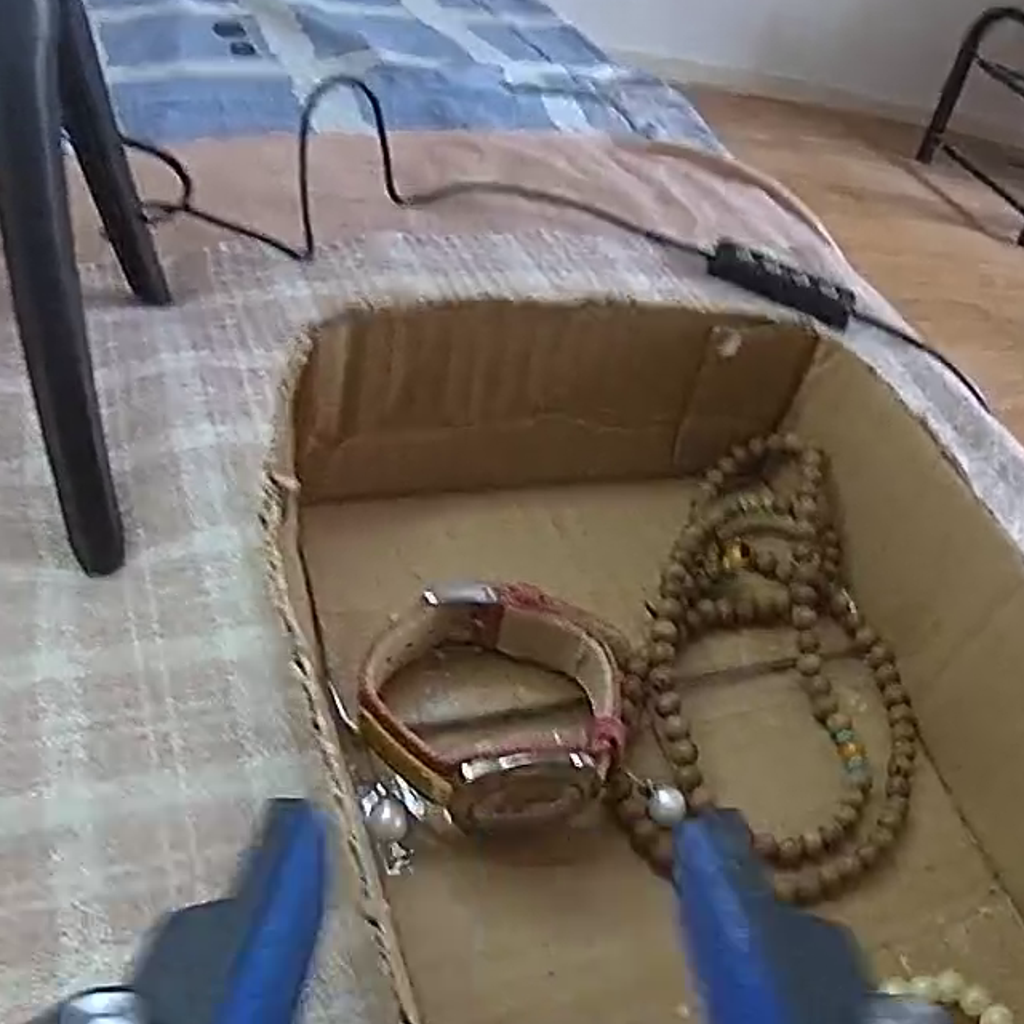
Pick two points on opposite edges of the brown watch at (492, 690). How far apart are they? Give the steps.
True size ≈ 5.9 cm
Endpoints: (492, 584), (492, 834)
Size in the image = 834 - 584 = 250 px
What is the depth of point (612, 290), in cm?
39.6
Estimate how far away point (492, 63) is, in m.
0.63
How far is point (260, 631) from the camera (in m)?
0.25
